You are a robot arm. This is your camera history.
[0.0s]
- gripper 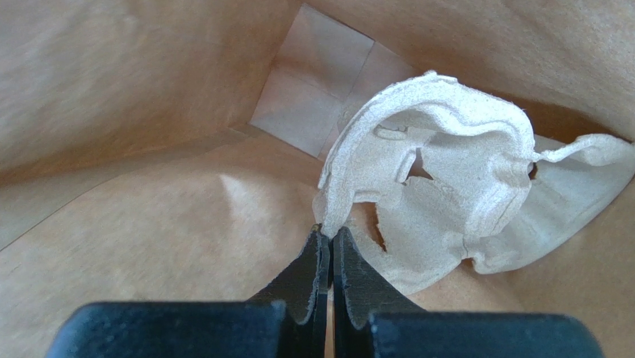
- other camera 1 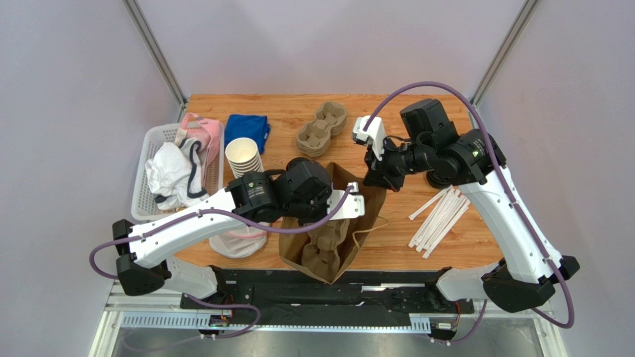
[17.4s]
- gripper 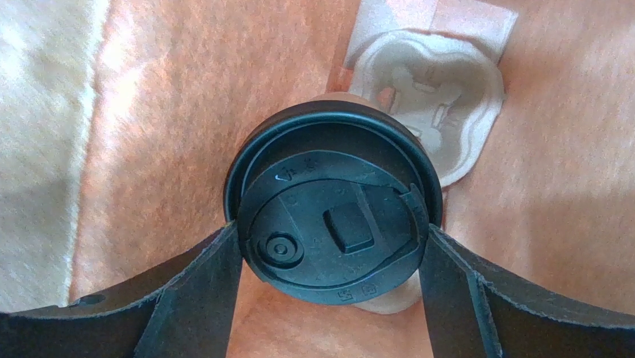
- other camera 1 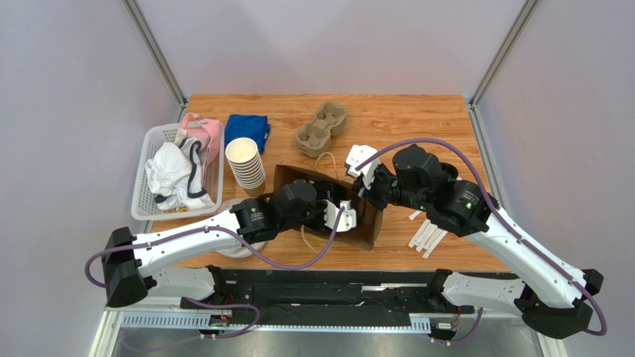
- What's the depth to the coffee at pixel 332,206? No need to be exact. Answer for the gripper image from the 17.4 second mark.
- Approx. 13 cm.
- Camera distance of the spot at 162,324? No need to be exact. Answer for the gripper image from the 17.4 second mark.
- Approx. 8 cm.
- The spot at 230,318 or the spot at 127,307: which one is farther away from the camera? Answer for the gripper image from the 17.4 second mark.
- The spot at 230,318.
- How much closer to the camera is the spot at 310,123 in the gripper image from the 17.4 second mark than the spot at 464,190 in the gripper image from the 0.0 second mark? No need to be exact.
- 4 cm.
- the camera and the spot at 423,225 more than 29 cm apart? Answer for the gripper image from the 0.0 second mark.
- No.
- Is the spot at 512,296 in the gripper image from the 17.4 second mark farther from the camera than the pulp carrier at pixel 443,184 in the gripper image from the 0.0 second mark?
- No.
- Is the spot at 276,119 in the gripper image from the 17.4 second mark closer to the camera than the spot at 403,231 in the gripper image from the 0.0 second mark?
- Yes.
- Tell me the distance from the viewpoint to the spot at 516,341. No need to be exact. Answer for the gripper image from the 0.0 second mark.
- Approx. 3 cm.
